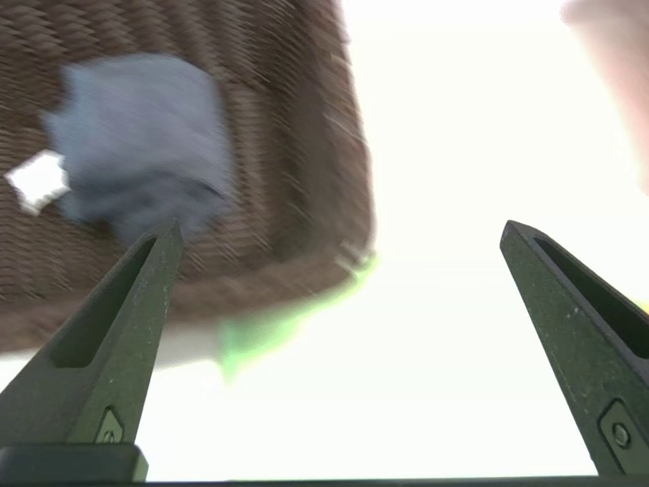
Give me the range from the camera to the spot at x=480, y=293. Answer in inches. Number only. -> 10.7
The spot at x=430, y=369 to the spot at x=72, y=423, how far? Answer in inches. Number only. -> 9.0
Need the farther of the spot at x=430, y=369 and the spot at x=72, y=423 from the camera. -> spot at x=430, y=369
